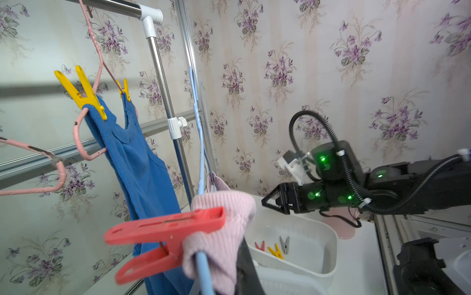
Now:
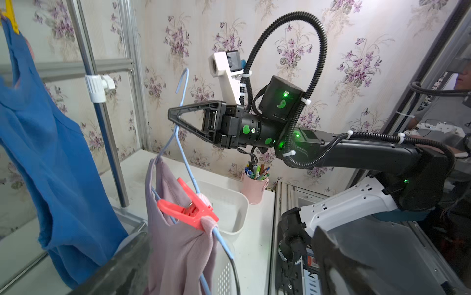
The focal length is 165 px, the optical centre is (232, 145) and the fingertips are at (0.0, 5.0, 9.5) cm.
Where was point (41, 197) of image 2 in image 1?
[134, 210]
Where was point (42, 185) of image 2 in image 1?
[135, 199]
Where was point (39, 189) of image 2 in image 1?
[133, 202]
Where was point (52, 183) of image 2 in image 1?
[143, 201]
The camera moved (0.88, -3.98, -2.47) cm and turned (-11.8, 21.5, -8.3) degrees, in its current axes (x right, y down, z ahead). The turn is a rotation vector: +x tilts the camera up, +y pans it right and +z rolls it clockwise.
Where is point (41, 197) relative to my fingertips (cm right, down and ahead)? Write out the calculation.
Same point in image 1: (134, 210)
Lens distortion: small
Corrected for the turn = (134, 210) rotated by (11.8, -21.5, 8.3) degrees = (21, 166)
Shift in y = 166 - 197 = -31 px
Pixels from centre = 166 - 145 = 21 px
Depth = (focal length * move down - pixels from centre * move ahead) / shift = (165 * (-3.98) - 21 * (-2.47)) / (-31) = (-656.7 - (-51.87)) / (-31) = -604.83 / (-31) = 19.5 cm
Right of the camera: about -22.6 cm
Down from the camera: about 5.7 cm
Offset = (right, down, depth) - fingertips = (-22.6, 5.7, 19.5) - (0.0, 5.0, 9.5) = (-22.6, 0.7, 10.0) cm
If I closed now, would that point be between the fingertips? no
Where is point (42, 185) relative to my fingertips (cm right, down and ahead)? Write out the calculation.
Same point in image 1: (135, 199)
Lens distortion: small
Corrected for the turn = (135, 199) rotated by (11.8, -21.5, 8.3) degrees = (22, 152)
Shift in y = 152 - 185 = -33 px
Pixels from centre = 152 - 145 = 7 px
Depth = (focal length * move down - pixels from centre * move ahead) / shift = (165 * (-3.98) - 7 * (-2.47)) / (-33) = (-656.7 - (-17.29)) / (-33) = -639.41 / (-33) = 19.4 cm
Right of the camera: about -22.4 cm
Down from the camera: about 4.4 cm
Offset = (right, down, depth) - fingertips = (-22.4, 4.4, 19.4) - (0.0, 5.0, 9.5) = (-22.4, -0.6, 9.9) cm
If I closed now, would that point be between the fingertips? no
